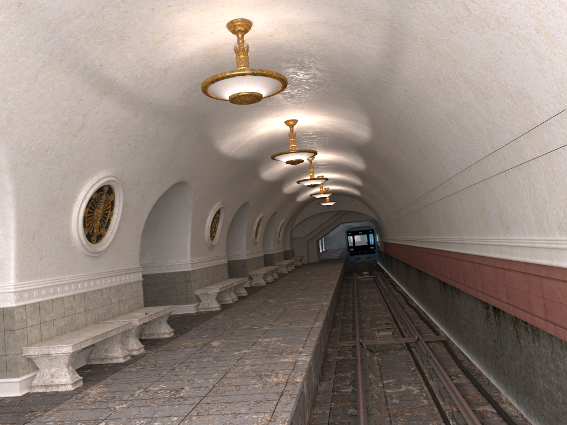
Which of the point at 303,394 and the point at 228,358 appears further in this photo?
the point at 228,358

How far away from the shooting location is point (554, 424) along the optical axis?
204 inches

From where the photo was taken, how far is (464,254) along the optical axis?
26.7ft

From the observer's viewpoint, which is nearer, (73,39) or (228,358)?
(73,39)

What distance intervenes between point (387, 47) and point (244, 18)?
5.49ft

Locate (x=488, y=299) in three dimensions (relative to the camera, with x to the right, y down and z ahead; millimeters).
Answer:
(2893, 1230, 6925)

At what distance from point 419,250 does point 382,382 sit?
596cm

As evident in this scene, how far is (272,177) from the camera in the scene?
16299 millimetres

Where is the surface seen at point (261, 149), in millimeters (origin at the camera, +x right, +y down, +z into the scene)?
(-564, -1580, 12348)

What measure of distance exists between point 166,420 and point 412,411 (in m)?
4.14

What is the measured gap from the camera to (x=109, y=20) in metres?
4.86

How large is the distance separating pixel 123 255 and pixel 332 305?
5.60m

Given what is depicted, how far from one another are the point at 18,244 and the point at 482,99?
5.23 metres

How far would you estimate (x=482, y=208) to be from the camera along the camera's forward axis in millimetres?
6605

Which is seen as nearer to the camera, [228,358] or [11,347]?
[11,347]

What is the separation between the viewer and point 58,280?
6.30 metres

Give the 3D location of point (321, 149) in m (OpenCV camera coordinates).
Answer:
(1.09, -1.81, 14.13)

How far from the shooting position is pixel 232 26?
568 cm

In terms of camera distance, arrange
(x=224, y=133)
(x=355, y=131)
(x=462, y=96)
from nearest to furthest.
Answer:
(x=462, y=96)
(x=224, y=133)
(x=355, y=131)

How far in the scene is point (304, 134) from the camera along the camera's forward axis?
39.3 feet

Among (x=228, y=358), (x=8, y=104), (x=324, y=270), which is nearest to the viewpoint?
(x=8, y=104)

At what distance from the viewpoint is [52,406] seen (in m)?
4.87

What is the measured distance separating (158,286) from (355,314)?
627 centimetres
